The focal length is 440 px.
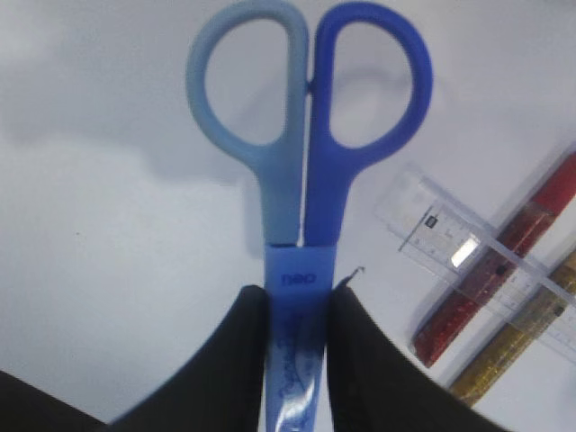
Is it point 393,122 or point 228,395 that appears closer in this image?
point 228,395

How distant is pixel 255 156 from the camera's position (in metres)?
0.102

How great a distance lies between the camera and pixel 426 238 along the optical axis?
0.207 m

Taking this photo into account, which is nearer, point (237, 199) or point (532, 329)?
point (237, 199)

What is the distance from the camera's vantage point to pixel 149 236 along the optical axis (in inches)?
7.18

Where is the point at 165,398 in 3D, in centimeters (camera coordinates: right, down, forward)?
(-1.9, 3.1, 7.0)

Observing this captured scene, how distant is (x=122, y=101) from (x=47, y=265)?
0.072m

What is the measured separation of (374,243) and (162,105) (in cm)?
11.2

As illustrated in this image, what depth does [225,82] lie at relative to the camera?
6.74 inches

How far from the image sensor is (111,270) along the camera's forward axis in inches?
7.19

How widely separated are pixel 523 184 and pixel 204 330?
16.7cm

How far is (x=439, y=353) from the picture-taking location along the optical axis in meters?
0.222

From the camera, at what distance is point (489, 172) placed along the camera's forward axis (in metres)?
0.212

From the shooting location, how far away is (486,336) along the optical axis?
9.61 inches

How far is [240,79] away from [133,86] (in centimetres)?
4.0

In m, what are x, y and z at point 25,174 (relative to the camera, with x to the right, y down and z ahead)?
(-0.097, -0.010, 0.165)

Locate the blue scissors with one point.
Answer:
(306, 135)

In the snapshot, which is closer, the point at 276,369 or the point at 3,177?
the point at 276,369
